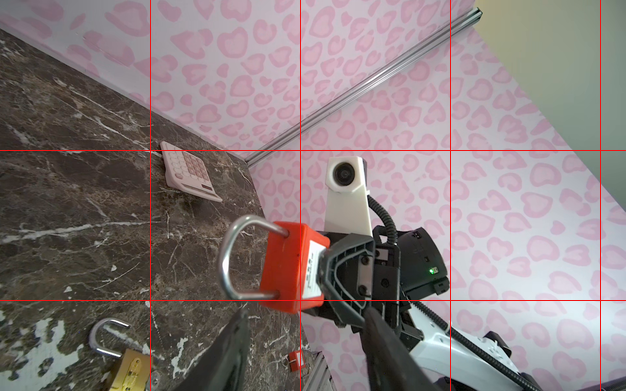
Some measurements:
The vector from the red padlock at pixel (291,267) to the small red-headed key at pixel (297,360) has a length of 59 cm.
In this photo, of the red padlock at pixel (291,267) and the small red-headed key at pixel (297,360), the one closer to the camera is the red padlock.
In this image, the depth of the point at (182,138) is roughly 58 cm.
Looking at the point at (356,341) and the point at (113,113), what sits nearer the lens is the point at (113,113).
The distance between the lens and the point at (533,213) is 64 cm.
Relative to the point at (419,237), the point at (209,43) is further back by 24 cm.
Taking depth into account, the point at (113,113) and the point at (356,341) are 87 cm apart.
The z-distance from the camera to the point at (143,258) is 35 cm.
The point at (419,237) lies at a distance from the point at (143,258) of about 41 cm.
